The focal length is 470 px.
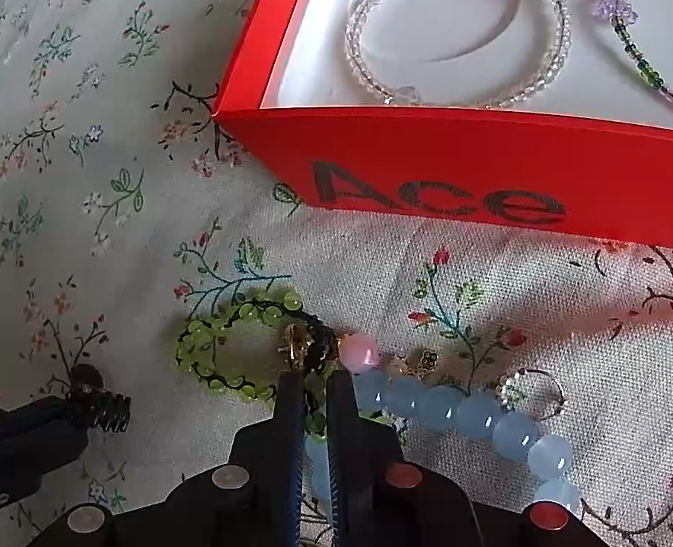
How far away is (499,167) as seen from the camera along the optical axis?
0.307ft

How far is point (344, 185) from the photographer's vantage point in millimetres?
125

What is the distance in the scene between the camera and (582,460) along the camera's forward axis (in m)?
0.102

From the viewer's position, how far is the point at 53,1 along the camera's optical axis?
247mm

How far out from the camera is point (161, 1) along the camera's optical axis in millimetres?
205

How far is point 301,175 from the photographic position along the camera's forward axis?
125mm

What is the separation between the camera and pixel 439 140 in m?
0.090

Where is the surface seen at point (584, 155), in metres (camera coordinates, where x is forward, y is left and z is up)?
(0.079, -0.047, 0.022)

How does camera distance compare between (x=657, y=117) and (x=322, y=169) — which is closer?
(x=657, y=117)

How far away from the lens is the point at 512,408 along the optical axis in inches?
4.44

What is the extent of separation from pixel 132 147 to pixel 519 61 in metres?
0.150

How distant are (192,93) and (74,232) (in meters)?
0.080

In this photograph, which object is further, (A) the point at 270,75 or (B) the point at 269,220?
(B) the point at 269,220

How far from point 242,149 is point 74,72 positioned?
14.0 centimetres

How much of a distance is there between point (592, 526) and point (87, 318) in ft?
0.625

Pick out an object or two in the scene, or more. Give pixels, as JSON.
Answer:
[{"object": "lime bracelet", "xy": [231, 346]}]

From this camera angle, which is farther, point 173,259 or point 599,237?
point 173,259

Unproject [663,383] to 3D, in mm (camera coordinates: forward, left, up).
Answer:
(97, -85, -29)
